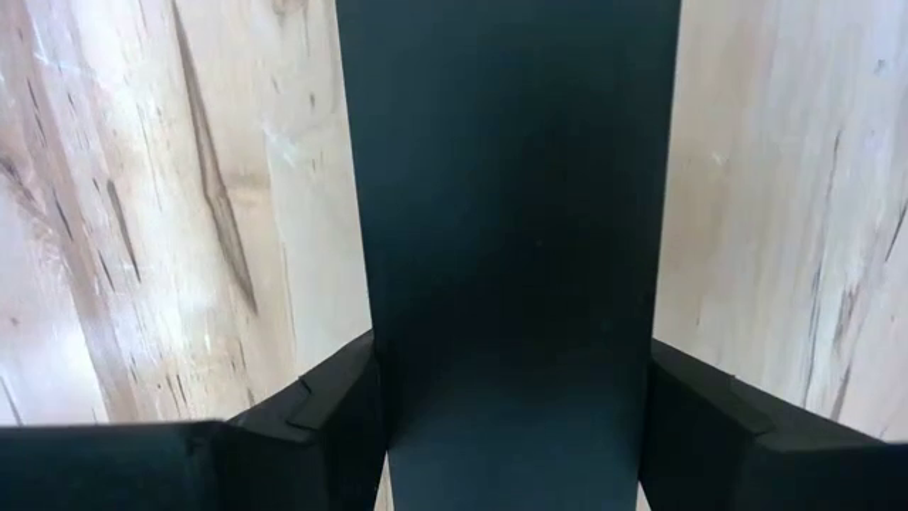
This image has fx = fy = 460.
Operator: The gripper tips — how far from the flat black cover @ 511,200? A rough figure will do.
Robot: 2 in
